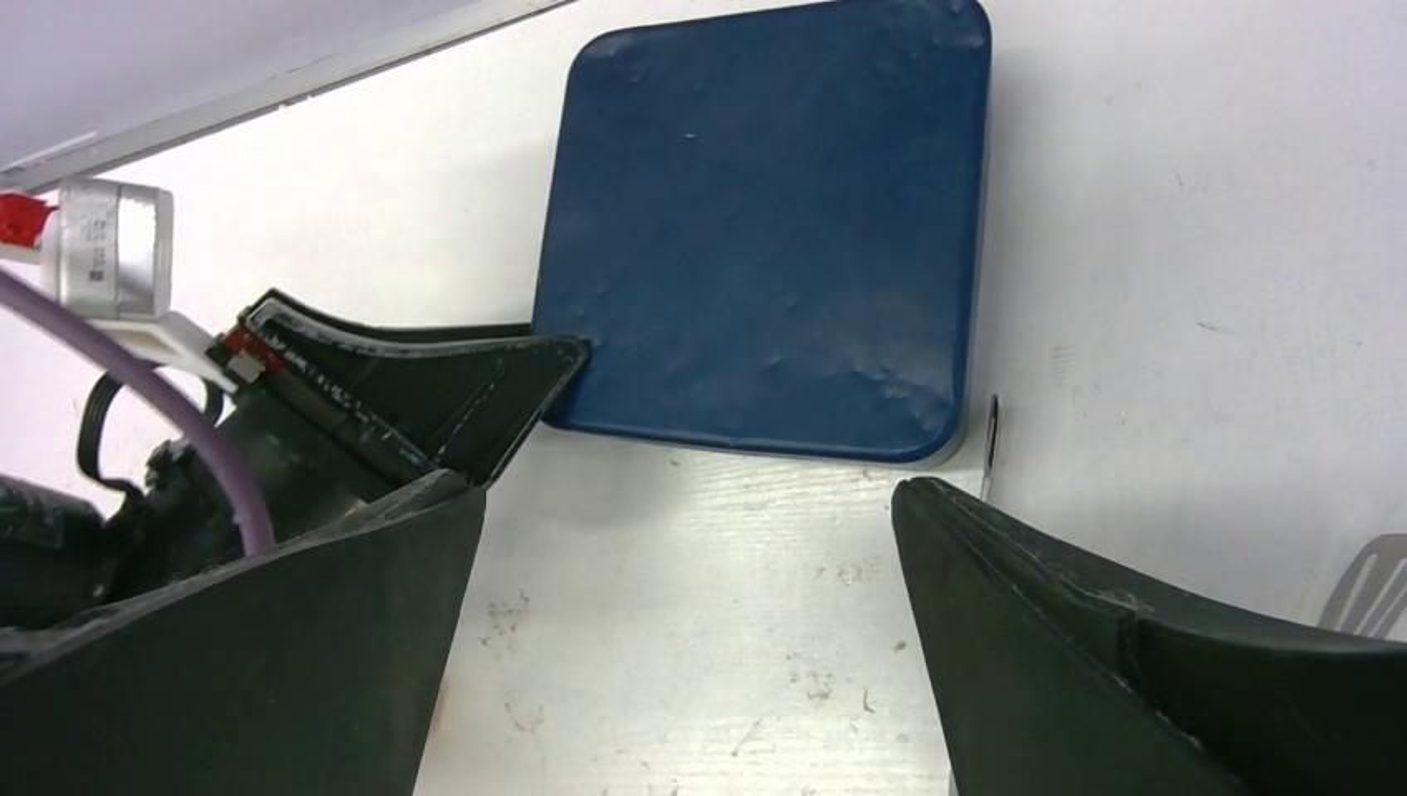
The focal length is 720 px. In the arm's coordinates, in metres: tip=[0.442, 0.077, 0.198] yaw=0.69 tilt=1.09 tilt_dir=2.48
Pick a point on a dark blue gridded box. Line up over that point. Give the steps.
Dark blue gridded box: pixel (764, 239)
Spot straight below the gripper: (849, 504)
Error right in the picture ≈ -0.018 m
Error up in the picture ≈ 0.101 m
Picture right, in the arm's axes = (cos(yaw), sin(yaw)) = (cos(0.69), sin(0.69)) = (0.771, 0.637)
Picture up, in the arm's axes = (-sin(yaw), cos(yaw)) = (-0.637, 0.771)
Move = error right × picture right + error up × picture up = -0.018 × (0.771, 0.637) + 0.101 × (-0.637, 0.771) = (-0.078, 0.066) m
Target = tip + move = (0.442, 0.077) + (-0.078, 0.066) = (0.364, 0.143) m
Length of the move = √((-0.078)² + 0.066²) = 0.102 m
Lined up before the move (within 0.02 m)? 0.102 ≥ 0.02, so no
